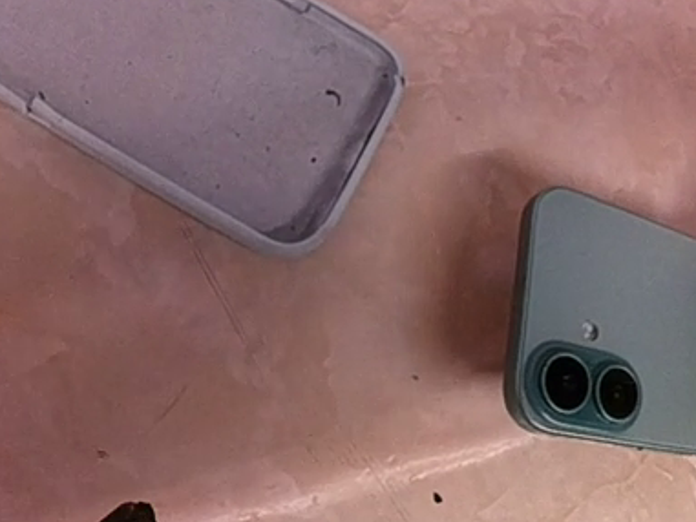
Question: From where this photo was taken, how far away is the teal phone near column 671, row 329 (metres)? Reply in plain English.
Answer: The teal phone near column 671, row 329 is at a depth of 0.174 metres.

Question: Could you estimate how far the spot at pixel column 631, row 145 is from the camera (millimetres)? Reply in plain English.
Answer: The spot at pixel column 631, row 145 sits 226 millimetres from the camera.

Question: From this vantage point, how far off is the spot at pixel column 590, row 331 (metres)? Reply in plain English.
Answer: Measured from the camera, the spot at pixel column 590, row 331 is 0.167 metres away.

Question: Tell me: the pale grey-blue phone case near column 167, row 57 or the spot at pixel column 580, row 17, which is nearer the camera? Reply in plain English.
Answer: In the comparison between the pale grey-blue phone case near column 167, row 57 and the spot at pixel column 580, row 17, the closer to the camera is the pale grey-blue phone case near column 167, row 57.

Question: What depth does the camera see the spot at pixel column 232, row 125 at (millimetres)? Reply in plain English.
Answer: From where the picture was taken, the spot at pixel column 232, row 125 is about 182 millimetres away.

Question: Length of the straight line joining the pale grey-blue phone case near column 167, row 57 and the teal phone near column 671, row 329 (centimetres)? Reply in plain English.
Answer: The distance from the pale grey-blue phone case near column 167, row 57 to the teal phone near column 671, row 329 is 17.1 centimetres.

